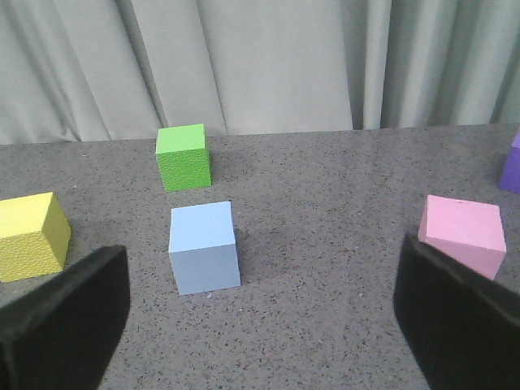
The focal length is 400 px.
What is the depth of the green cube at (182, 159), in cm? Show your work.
Physical size ~ 8.1 cm
Opposite edges: (179, 127), (186, 188)
Apparent size = sqrt((186 - 179)**2 + (188 - 127)**2) = 61 px
Depth = focal length * physical size / apparent size = 400 * 8.1 / 61 = 53.1 cm
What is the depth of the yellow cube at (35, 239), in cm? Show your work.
Physical size ~ 8.3 cm
Opposite edges: (35, 195), (35, 275)
Apparent size = 275 - 195 = 80 px
Depth = focal length * physical size / apparent size = 400 * 8.3 / 80 = 41.5 cm
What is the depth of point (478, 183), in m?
0.495
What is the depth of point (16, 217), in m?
0.403
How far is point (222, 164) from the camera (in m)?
0.564
